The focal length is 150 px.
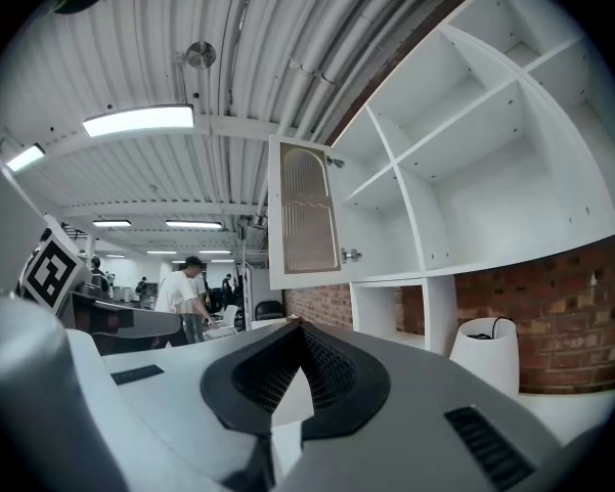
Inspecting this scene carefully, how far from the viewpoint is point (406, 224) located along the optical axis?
1.927ft

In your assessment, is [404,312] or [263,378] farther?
[404,312]

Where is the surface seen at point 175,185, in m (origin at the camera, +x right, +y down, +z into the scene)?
(-2.224, -1.017, 2.022)

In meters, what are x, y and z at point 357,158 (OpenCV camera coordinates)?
(0.270, -0.473, 0.742)

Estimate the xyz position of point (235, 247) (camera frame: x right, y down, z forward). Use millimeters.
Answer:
(-2195, 34, 4469)

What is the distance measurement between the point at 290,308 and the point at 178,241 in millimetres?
4231

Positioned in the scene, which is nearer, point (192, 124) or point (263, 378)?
point (263, 378)

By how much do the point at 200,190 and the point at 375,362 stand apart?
3180 millimetres

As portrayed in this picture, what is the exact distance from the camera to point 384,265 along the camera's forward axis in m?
0.633

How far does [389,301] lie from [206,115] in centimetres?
206.9

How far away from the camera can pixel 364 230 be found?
641mm

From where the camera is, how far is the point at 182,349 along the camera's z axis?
5.6 cm

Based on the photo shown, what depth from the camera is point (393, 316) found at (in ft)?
1.966

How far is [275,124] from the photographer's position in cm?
139.1

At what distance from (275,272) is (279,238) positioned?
11.2 cm

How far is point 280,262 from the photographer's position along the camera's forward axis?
1.598 ft

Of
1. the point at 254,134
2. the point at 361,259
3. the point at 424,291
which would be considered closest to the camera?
the point at 424,291

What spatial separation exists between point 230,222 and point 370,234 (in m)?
3.826

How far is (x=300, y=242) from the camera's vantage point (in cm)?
52.6

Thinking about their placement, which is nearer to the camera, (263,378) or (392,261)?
(263,378)

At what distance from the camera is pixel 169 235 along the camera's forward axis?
3561 mm

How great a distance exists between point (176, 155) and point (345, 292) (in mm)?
2542

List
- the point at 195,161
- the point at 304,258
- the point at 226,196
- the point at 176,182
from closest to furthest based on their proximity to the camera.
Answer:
the point at 304,258 → the point at 195,161 → the point at 176,182 → the point at 226,196
